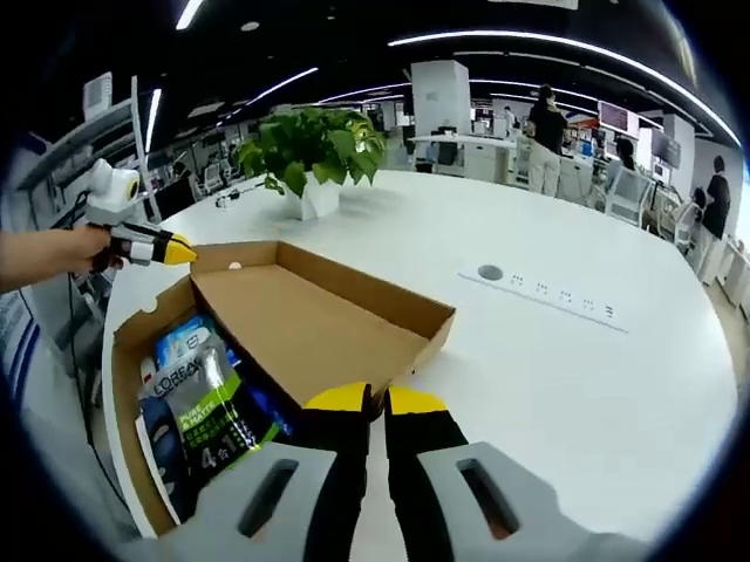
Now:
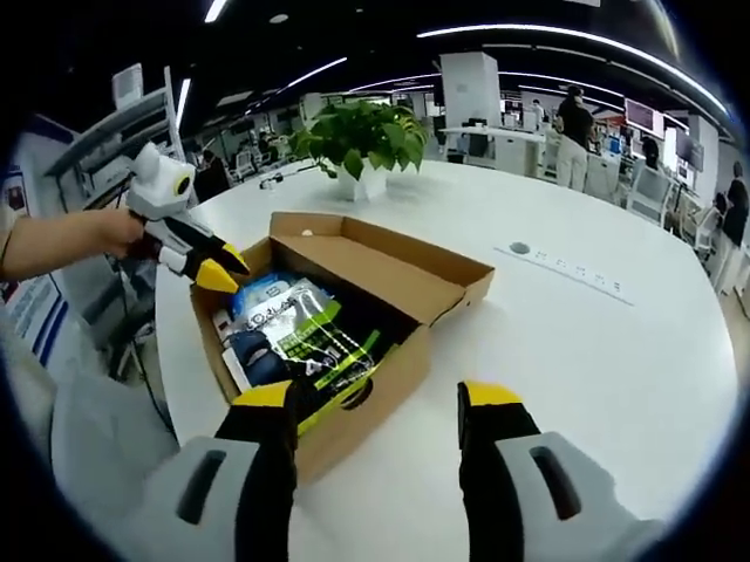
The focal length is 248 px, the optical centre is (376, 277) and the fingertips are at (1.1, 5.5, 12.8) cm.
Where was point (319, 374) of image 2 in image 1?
[214, 469]
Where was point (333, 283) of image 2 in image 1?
[238, 346]
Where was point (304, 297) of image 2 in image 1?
[210, 360]
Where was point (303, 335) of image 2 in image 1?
[202, 413]
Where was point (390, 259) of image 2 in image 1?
[331, 297]
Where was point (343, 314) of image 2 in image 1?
[242, 392]
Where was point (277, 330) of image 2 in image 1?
[180, 402]
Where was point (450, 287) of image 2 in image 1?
[401, 337]
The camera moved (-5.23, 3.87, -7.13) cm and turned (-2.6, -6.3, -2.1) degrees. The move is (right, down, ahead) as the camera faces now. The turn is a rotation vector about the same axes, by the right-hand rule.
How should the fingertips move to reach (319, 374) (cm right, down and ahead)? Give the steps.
In image 1: (214, 469)
Lens distortion: too large to triangulate
Depth ≈ 18.6 cm
Right of the camera ≈ -4.6 cm
Down from the camera ≈ 7.9 cm
From the fingertips = (right, down, depth) - fingertips = (-4.6, 7.9, 18.6) - (1.1, 5.5, 12.8) = (-5.7, 2.4, 5.8) cm
Is that point where the fingertips would close? no
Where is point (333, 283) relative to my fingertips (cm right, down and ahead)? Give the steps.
In image 1: (238, 346)
Lens distortion: too large to triangulate
Depth ≈ 26.8 cm
Right of the camera = (x - centre x) * depth / focal length = (333 - 376) * 26.8 / 248 = -4.6 cm
Down from the camera = (y - centre y) * depth / focal length = (283 - 277) * 26.8 / 248 = 0.6 cm
From the fingertips = (right, down, depth) - fingertips = (-4.6, 0.6, 26.8) - (1.1, 5.5, 12.8) = (-5.7, -4.9, 14.0) cm
Is that point where the fingertips would close? no
